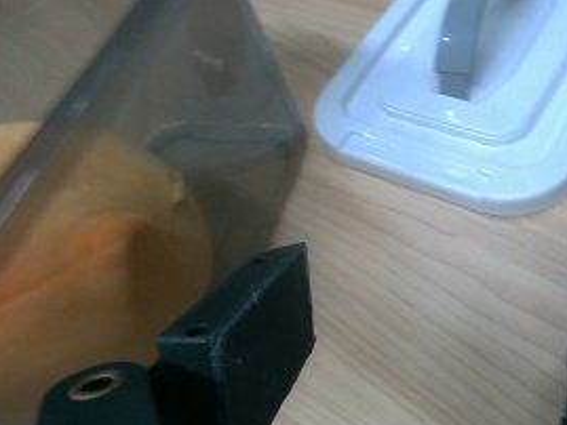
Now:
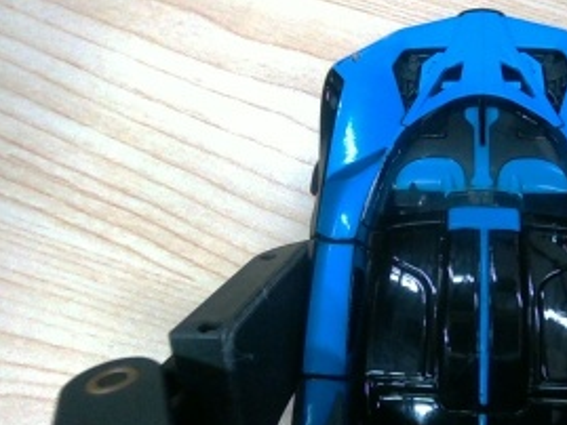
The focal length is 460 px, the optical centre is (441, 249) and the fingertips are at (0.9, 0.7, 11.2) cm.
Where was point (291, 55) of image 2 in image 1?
[533, 319]
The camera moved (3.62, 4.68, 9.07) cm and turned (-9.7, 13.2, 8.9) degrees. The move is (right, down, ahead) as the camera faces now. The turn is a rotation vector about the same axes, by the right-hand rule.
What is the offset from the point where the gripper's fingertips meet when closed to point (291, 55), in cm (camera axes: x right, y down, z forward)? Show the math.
Match in image 1: (533, 319)
Lens distortion: small
Corrected for the turn = (533, 319) rotated by (9.7, -13.2, -8.9) degrees = (429, 233)
Disparity in y = 233 - 55 = 178 px
Pixels from centre = 233 - 249 = -16 px
Depth = (focal length · move down - pixels from centre · move ahead) / disparity = (460 · 4.68 - (-16) · 9.07) / 178 = (2152.8 - (-145.12)) / 178 = 2297.92 / 178 = 12.9 cm
Right of the camera = (x - centre x) · depth / focal length = (291 - 441) · 12.9 / 460 = -4.2 cm
Down from the camera = (y - centre y) · depth / focal length = (55 - 249) · 12.9 / 460 = -5.4 cm
Offset = (right, down, depth) - fingertips = (-4.2, -5.4, 12.9) - (0.9, 0.7, 11.2) = (-5.1, -6.1, 1.7) cm
Is that point where the fingertips would close? no
